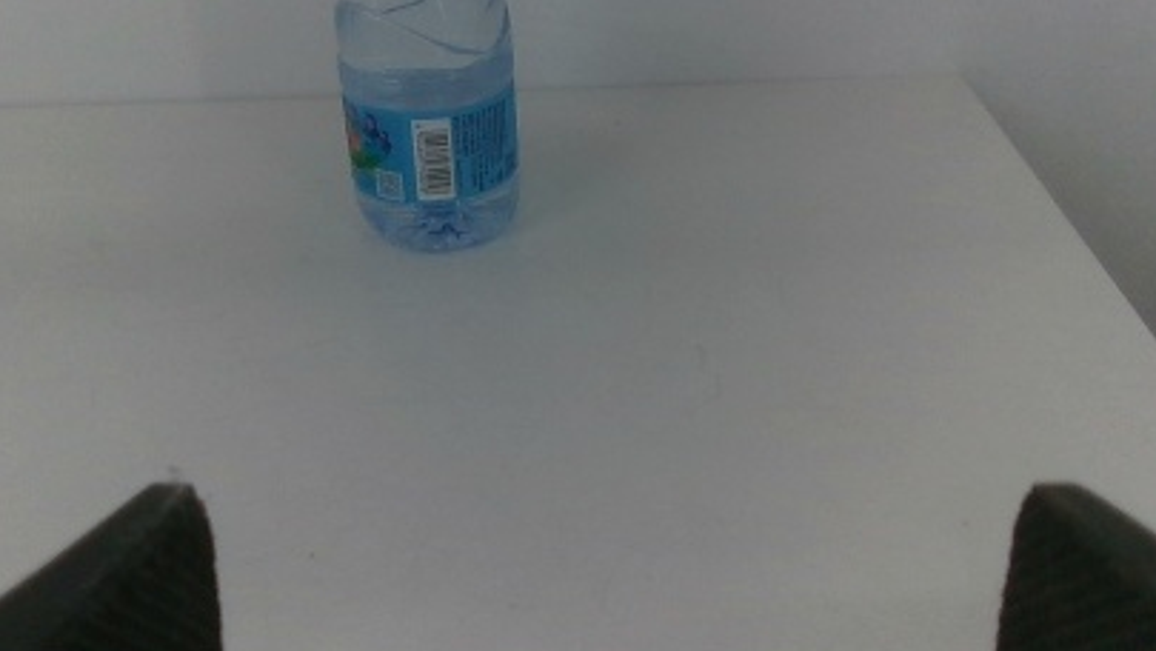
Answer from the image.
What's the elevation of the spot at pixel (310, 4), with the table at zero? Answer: 49 millimetres.
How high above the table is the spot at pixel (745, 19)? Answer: 34 millimetres.
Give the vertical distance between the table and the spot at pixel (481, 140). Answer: 45 millimetres.
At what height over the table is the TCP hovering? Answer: 163 millimetres.
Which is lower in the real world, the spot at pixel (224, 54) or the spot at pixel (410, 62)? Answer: The spot at pixel (224, 54).
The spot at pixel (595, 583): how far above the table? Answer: 0 millimetres.
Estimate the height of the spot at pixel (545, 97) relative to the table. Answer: 0 millimetres.
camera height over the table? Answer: 250 millimetres.
